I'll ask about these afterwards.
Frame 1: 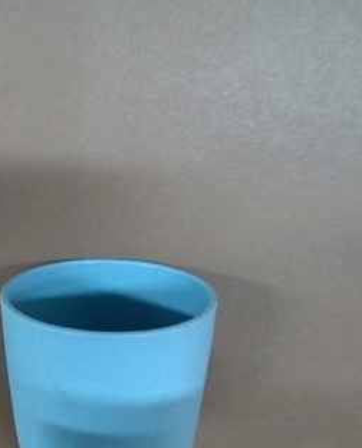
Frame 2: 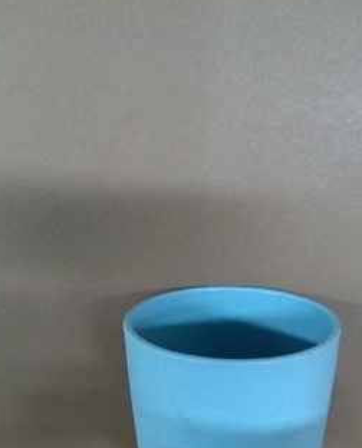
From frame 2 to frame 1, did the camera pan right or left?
right

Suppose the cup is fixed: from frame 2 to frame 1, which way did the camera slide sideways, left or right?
right

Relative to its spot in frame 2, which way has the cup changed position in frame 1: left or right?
left

